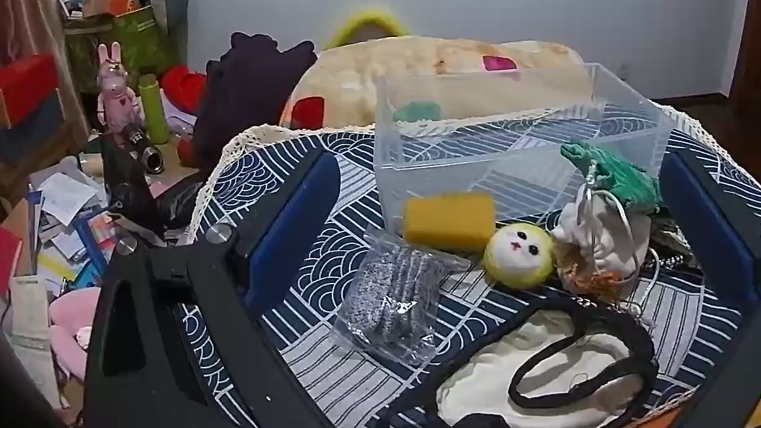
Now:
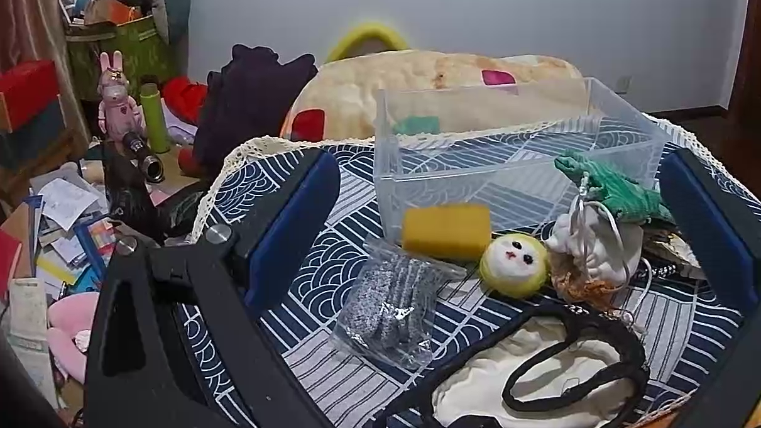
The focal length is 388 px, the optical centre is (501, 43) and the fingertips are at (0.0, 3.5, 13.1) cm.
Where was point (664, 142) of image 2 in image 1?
[669, 129]
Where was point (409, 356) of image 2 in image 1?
[412, 351]
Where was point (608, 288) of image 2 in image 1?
[616, 279]
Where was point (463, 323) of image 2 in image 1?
[467, 316]
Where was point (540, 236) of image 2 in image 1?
[545, 226]
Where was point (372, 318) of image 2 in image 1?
[373, 312]
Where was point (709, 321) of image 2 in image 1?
[716, 313]
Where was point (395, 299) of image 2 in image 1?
[397, 292]
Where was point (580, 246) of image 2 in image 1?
[587, 236]
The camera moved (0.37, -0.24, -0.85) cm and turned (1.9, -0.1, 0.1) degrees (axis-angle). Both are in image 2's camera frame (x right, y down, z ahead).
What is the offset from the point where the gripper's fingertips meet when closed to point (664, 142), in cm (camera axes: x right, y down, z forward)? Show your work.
Match in image 1: (669, 129)
Lens distortion: too large to triangulate
Depth ≈ 32.1 cm
Right of the camera ≈ 14.8 cm
Down from the camera ≈ 9.0 cm
From the fingertips = (right, down, depth) − fingertips = (14.8, 9.0, 32.1) − (0.0, 3.5, 13.1) = (14.8, 5.5, 19.0) cm
Between the fingers? no
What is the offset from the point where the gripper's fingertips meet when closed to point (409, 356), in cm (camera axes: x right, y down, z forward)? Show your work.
Match in image 1: (412, 351)
Lens distortion: too large to triangulate
Depth ≈ 17.4 cm
Right of the camera ≈ -5.6 cm
Down from the camera ≈ 19.1 cm
From the fingertips = (right, down, depth) − fingertips = (-5.6, 19.1, 17.4) − (0.0, 3.5, 13.1) = (-5.6, 15.6, 4.3) cm
Between the fingers? no
